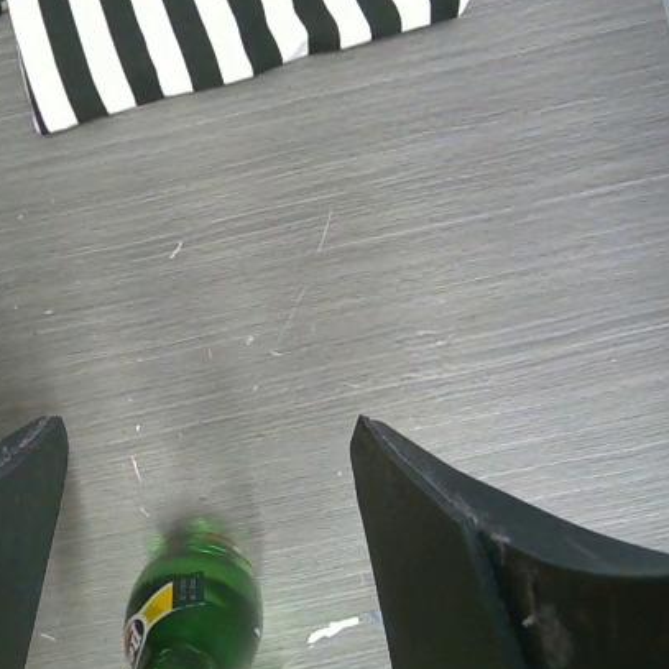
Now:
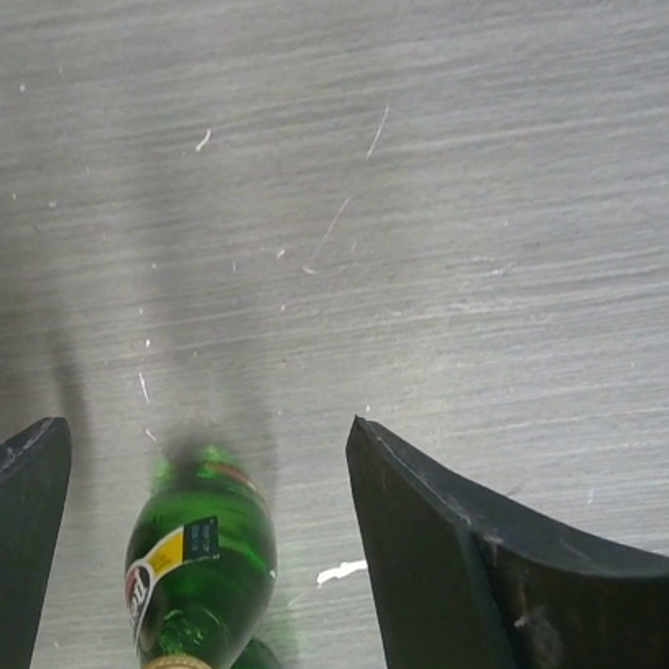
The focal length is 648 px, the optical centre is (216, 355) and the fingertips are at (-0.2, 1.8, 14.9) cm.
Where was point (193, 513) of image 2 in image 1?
[181, 570]
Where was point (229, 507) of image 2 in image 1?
[215, 565]
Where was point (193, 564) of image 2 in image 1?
[181, 611]
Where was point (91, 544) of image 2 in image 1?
[93, 621]
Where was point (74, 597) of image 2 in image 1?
out of view
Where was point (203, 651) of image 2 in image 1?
out of view
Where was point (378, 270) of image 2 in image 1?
[337, 349]
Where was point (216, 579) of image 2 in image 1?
[202, 622]
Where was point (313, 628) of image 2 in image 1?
out of view
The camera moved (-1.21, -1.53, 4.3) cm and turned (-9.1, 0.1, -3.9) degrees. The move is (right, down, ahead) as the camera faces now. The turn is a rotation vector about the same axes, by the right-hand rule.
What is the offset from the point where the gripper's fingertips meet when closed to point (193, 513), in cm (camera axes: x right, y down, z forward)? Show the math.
Same point in image 1: (181, 570)
Lens distortion: small
Without the rotation = (181, 570) rotated by (9.1, -0.1, 3.9) degrees = (171, 458)
Disparity in y = 458 - 513 = -55 px
Pixels from centre = 458 - 355 = 103 px
Depth = (focal length * move down - pixels from centre * move ahead) / disparity = (648 * (-1.53) - 103 * 4.3) / (-55) = (-991.44 - 442.9) / (-55) = -1434.34 / (-55) = 26.1 cm
Right of the camera = (x - centre x) * depth / focal length = (193 - 216) * 26.1 / 648 = -0.9 cm
Down from the camera = (y - centre y) * depth / focal length = (513 - 355) * 26.1 / 648 = 6.4 cm
From the fingertips = (right, down, depth) - fingertips = (-0.9, 6.4, 26.1) - (-0.2, 1.8, 14.9) = (-0.7, 4.6, 11.2) cm
Would closing now pinch that exact spot? no
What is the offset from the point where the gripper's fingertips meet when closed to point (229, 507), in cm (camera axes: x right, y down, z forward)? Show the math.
Same point in image 1: (215, 565)
Lens distortion: small
Without the rotation = (215, 565) rotated by (9.1, -0.1, 3.9) degrees = (204, 455)
Disparity in y = 455 - 507 = -52 px
Pixels from centre = 455 - 355 = 100 px
Depth = (focal length * move down - pixels from centre * move ahead) / disparity = (648 * (-1.53) - 100 * 4.3) / (-52) = (-991.44 - 430) / (-52) = -1421.44 / (-52) = 27.3 cm
Right of the camera = (x - centre x) * depth / focal length = (229 - 216) * 27.3 / 648 = 0.5 cm
Down from the camera = (y - centre y) * depth / focal length = (507 - 355) * 27.3 / 648 = 6.4 cm
From the fingertips = (right, down, depth) - fingertips = (0.5, 6.4, 27.3) - (-0.2, 1.8, 14.9) = (0.7, 4.6, 12.4) cm
Would closing now pinch that exact spot? no
